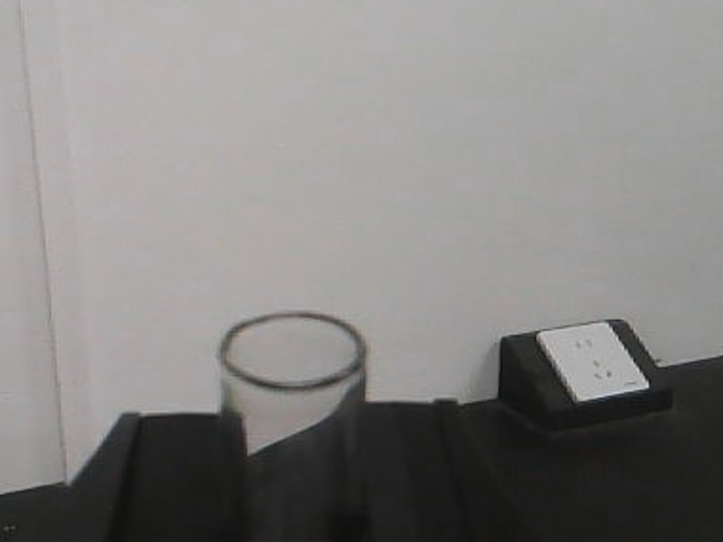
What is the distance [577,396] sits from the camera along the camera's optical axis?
3.082 feet

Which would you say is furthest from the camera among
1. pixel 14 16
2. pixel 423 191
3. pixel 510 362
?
pixel 510 362

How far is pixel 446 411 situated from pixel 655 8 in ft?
3.03

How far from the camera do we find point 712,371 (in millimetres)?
1074

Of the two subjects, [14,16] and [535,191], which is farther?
[535,191]

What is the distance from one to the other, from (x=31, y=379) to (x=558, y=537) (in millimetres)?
451

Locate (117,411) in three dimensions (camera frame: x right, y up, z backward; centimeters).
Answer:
(-21.8, -12.6, -82.9)

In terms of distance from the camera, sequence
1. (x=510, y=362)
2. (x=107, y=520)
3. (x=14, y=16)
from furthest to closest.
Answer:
1. (x=510, y=362)
2. (x=14, y=16)
3. (x=107, y=520)

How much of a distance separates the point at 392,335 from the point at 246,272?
0.559ft

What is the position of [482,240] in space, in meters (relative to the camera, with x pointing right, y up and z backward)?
(0.119, 0.030, -0.942)

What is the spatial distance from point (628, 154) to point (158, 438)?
0.94 meters

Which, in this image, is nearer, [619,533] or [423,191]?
[619,533]

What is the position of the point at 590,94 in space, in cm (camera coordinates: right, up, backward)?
(22.5, 17.5, -94.8)

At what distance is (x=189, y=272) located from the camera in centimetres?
82.1

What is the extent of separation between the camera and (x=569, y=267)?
99.6 cm

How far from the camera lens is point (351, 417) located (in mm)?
108

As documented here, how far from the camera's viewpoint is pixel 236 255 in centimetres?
83.6

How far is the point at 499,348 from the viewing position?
988 mm

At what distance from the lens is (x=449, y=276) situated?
3.080 feet

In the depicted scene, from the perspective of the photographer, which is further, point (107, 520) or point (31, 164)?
point (31, 164)

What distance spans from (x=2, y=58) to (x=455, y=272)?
1.537 ft

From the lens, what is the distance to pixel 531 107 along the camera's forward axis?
0.92 metres

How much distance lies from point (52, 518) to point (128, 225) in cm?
71.8
